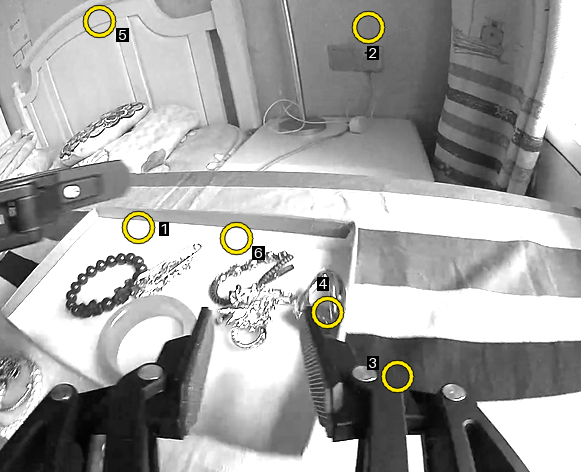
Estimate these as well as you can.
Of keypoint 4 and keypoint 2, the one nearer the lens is keypoint 4.
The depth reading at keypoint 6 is 263 millimetres.
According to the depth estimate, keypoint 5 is 800 millimetres from the camera.
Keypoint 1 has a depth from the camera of 290 millimetres.
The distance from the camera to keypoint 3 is 158 millimetres.
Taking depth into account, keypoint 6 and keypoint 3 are 174 millimetres apart.
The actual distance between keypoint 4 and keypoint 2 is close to 913 millimetres.
